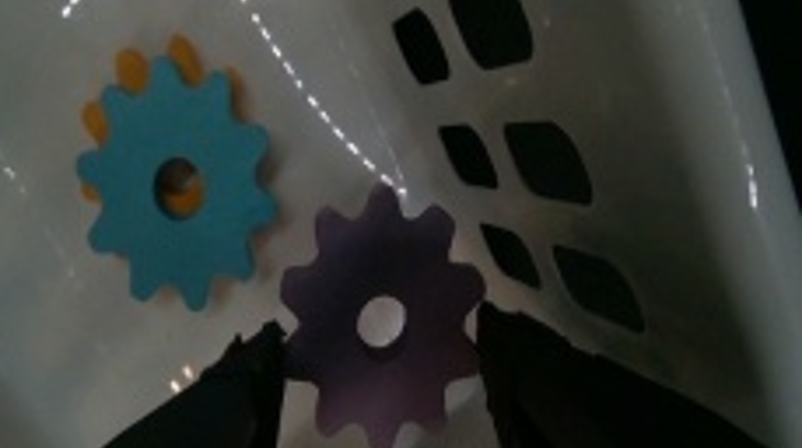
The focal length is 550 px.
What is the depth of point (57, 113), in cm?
17.0
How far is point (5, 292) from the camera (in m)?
0.177
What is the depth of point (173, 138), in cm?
17.2
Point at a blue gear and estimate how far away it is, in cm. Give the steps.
Position in the image: (155, 124)
Endpoints: (98, 191), (255, 173)
Size in pixels = √((255 - 98)² + (191 - 173)²) = 158 px
Actual size ≈ 4.9 cm
Depth = focal length × actual size / size in pixels = 550 × 4.9 / 158 = 17.1 cm
